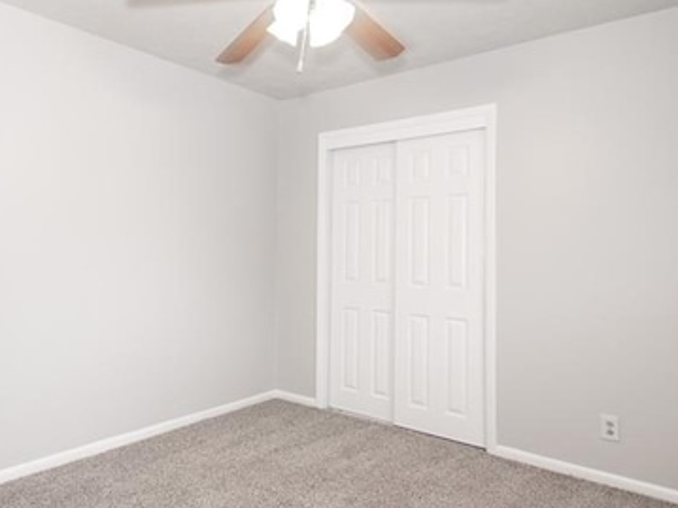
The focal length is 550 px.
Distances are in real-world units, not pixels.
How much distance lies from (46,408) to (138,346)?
0.66m

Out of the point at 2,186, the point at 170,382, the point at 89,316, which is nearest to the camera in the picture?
the point at 2,186

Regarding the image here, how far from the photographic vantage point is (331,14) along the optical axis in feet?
6.27

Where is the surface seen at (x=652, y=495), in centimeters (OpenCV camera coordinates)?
(147, 116, 301)

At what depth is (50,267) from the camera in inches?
108

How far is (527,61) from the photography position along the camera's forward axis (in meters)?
3.32

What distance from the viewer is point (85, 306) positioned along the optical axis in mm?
2937

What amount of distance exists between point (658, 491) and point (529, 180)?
5.44 feet

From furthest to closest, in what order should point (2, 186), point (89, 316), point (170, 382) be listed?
point (170, 382) → point (89, 316) → point (2, 186)

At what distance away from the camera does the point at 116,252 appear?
3.11 m

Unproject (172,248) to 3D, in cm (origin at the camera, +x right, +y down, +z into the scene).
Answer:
(-110, -4, 349)

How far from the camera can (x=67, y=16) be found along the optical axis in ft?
8.71

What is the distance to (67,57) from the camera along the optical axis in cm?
279

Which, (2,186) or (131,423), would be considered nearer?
(2,186)

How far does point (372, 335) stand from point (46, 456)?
7.27 feet

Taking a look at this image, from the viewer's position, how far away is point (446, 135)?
143 inches

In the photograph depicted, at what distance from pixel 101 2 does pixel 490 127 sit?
7.53 ft

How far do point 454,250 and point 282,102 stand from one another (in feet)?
5.96

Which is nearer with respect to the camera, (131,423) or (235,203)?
(131,423)

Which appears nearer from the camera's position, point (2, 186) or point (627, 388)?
point (2, 186)

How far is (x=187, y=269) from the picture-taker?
142 inches

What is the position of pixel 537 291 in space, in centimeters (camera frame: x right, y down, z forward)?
(107, 20, 332)

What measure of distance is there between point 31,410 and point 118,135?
5.26 feet
